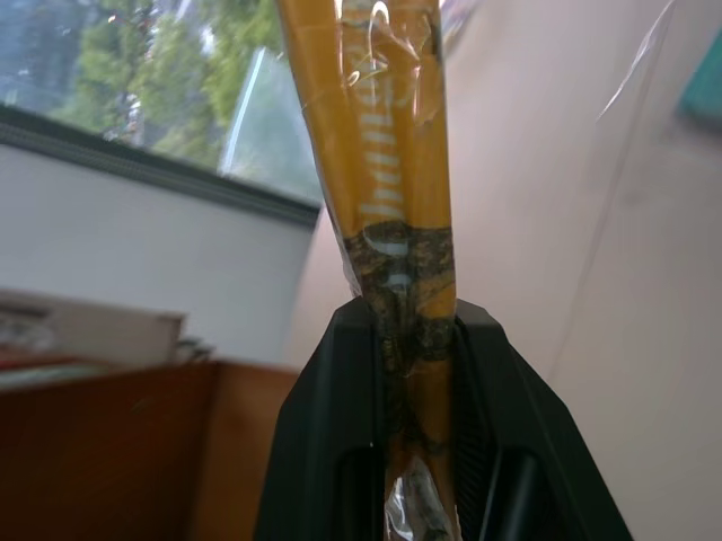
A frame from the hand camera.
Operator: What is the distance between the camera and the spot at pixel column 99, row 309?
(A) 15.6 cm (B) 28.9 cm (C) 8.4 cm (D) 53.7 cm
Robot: B
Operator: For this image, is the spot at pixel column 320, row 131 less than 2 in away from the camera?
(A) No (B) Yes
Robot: A
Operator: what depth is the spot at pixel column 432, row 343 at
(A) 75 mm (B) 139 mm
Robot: A
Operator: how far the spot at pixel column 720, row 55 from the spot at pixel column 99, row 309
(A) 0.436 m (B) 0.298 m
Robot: A
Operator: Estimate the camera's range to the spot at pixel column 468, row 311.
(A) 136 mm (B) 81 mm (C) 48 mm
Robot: B
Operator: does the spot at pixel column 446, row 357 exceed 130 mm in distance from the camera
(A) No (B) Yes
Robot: A
